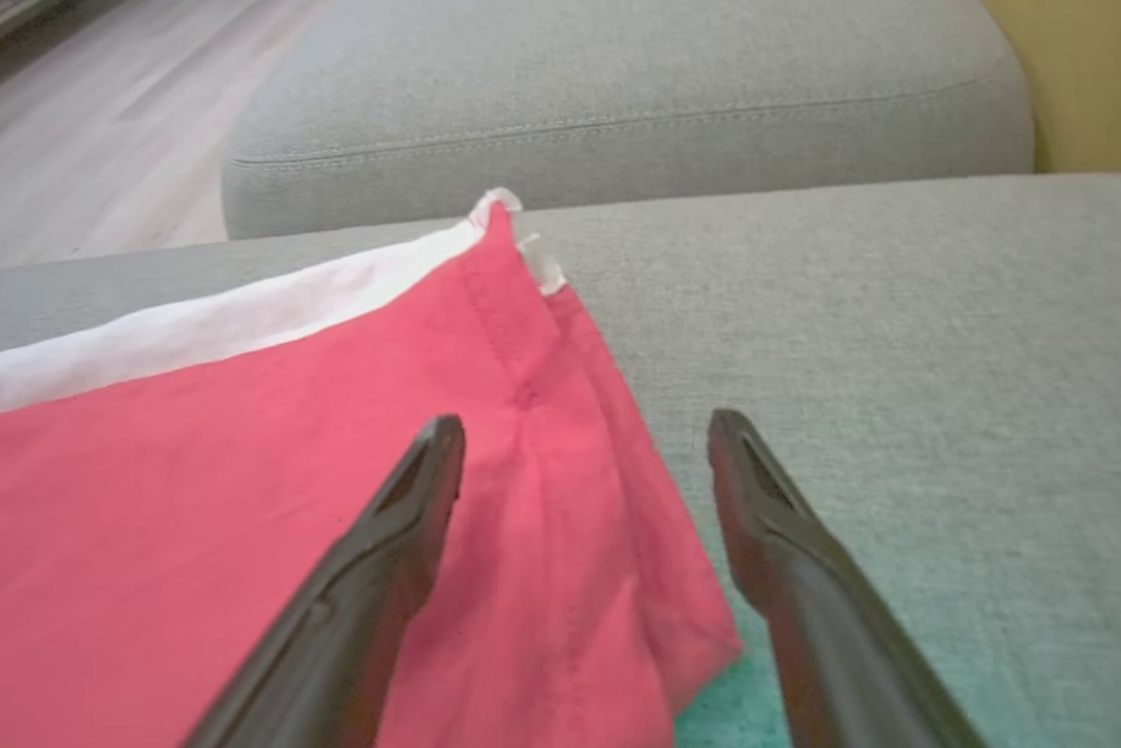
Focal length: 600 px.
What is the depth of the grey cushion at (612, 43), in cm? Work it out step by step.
True size ≈ 49.8 cm
Endpoints: (276, 72), (985, 12)
Size in pixels = √((985 - 276)² + (72 - 12)²) = 712 px
Distance = focal length · true size / size in pixels = 600 · 49.8 / 712 = 42.0 cm
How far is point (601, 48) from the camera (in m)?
0.383
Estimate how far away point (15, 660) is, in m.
0.119
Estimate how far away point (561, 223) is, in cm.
23.5
